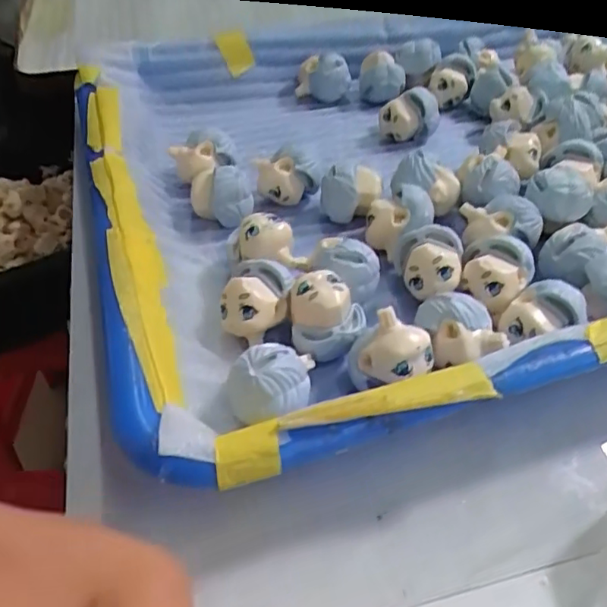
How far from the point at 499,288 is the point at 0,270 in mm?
422

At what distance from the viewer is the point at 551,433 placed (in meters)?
0.17

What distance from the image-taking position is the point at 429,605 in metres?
0.14

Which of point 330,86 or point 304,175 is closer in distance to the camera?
point 304,175

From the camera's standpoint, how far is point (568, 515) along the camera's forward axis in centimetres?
16.0

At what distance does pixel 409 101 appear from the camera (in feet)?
0.89

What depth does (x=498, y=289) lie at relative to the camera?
0.633 feet

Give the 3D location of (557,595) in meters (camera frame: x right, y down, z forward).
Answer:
(0.063, 0.072, 0.143)

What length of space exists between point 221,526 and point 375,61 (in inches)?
9.73

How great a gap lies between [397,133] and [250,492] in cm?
19.4

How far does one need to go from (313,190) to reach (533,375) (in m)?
0.13

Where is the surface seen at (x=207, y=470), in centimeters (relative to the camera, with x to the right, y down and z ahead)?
(-2.3, 4.0, 13.7)

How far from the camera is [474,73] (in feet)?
0.97

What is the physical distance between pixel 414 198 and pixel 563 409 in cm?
8.9

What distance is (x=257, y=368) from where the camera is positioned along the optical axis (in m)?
0.16

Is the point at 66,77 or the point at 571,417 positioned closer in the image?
the point at 571,417

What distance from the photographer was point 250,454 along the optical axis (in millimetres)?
138

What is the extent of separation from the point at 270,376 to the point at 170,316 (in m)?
0.05

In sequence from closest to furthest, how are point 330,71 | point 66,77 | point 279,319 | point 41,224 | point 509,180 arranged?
point 279,319 → point 509,180 → point 330,71 → point 66,77 → point 41,224

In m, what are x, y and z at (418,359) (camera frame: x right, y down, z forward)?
(0.033, 0.016, 0.164)

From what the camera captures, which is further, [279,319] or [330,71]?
[330,71]

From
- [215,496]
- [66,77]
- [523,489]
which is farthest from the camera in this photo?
[66,77]

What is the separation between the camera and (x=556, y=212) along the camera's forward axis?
0.22 meters
